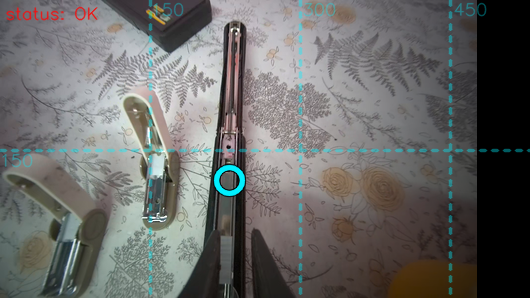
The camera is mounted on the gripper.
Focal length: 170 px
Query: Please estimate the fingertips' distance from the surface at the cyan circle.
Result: 0.048 m
